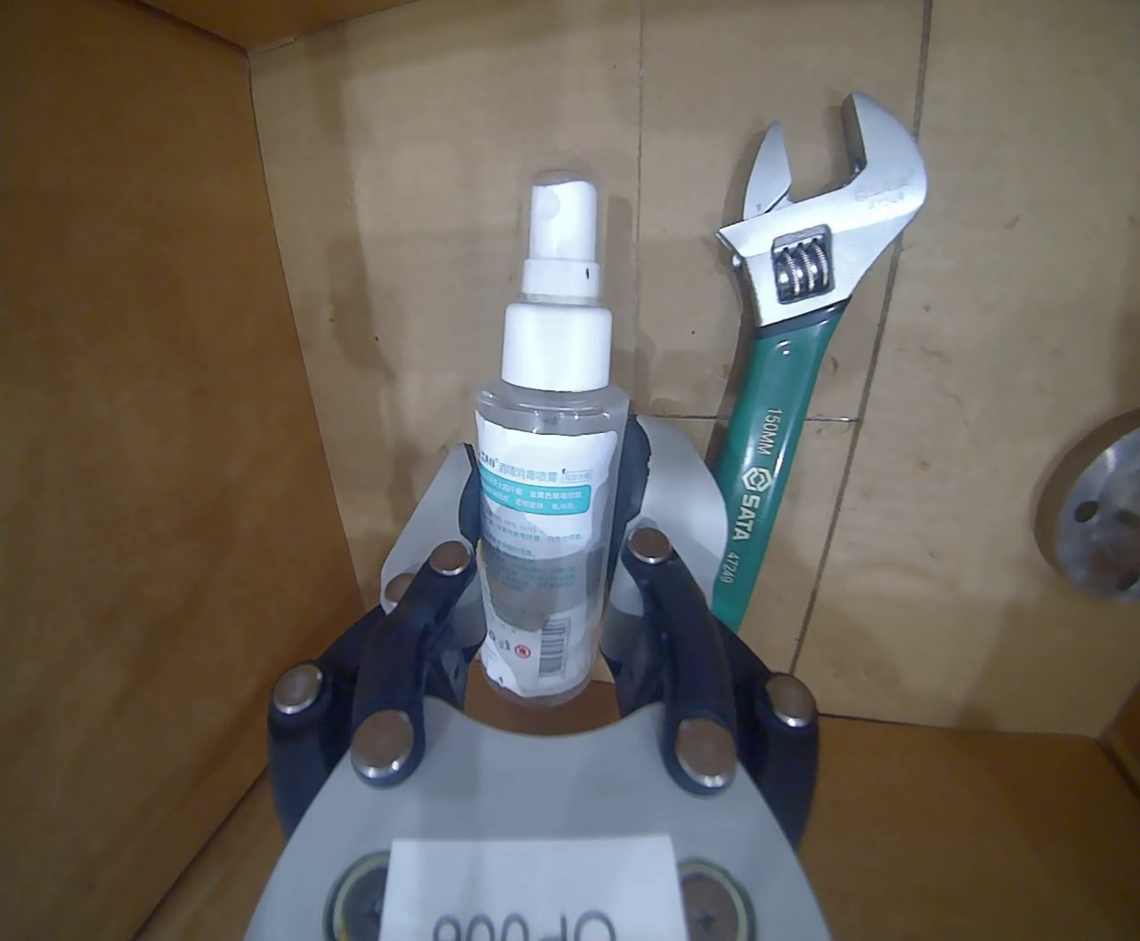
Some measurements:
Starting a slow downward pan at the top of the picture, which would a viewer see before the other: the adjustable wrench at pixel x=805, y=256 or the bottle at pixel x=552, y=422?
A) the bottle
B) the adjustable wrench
B
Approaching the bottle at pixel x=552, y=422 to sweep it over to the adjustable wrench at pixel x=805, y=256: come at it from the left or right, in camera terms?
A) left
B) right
A
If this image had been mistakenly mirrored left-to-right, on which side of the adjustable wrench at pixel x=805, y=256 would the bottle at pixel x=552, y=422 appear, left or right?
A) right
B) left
A
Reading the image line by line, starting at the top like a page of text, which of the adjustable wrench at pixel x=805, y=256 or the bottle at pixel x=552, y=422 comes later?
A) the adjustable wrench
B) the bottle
B
